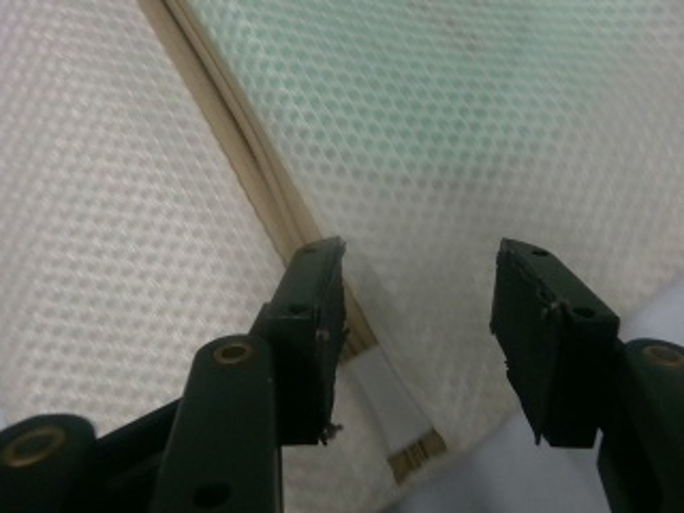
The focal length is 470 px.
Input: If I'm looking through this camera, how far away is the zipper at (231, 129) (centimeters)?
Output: approx. 13.9cm
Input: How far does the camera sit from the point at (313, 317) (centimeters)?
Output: approx. 7.3cm
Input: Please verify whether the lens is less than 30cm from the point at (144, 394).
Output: yes
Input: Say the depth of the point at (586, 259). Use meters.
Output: approx. 0.127m
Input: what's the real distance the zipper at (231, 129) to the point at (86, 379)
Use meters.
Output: approx. 0.079m
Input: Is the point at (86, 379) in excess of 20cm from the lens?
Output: no
